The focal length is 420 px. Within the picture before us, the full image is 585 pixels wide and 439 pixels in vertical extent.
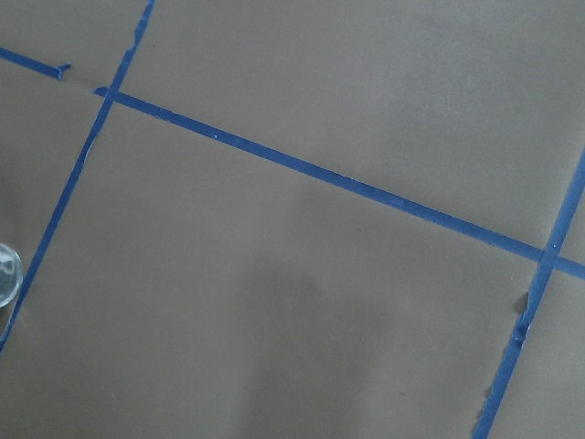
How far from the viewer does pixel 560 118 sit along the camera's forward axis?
1.093 ft

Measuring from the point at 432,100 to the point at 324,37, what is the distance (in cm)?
10.9

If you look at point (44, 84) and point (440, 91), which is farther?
point (44, 84)

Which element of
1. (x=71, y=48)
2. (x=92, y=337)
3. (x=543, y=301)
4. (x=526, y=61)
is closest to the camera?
(x=543, y=301)

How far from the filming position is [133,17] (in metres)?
0.404

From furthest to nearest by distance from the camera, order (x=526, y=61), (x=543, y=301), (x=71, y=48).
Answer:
(x=71, y=48)
(x=526, y=61)
(x=543, y=301)

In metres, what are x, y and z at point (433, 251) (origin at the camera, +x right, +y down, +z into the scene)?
(0.112, 0.026, 0.338)

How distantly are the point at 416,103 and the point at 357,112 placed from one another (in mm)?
49

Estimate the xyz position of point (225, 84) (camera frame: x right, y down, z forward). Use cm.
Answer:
(-6.2, -12.1, 38.2)

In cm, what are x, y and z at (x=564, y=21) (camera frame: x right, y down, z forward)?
(22.0, -15.9, 34.1)

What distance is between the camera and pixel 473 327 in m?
0.327

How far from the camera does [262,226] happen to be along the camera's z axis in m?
0.362

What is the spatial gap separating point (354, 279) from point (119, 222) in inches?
8.51

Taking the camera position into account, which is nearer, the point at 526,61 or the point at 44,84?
the point at 526,61

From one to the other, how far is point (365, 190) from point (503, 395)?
0.188 meters

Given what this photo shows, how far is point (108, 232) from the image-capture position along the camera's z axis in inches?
15.13

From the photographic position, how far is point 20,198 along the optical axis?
0.403 meters

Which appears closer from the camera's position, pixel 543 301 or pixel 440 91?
pixel 543 301

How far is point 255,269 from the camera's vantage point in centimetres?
35.9

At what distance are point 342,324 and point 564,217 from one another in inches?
7.52

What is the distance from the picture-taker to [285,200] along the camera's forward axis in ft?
1.186

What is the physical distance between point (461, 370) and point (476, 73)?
0.783 feet

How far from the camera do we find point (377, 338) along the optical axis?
33.8cm
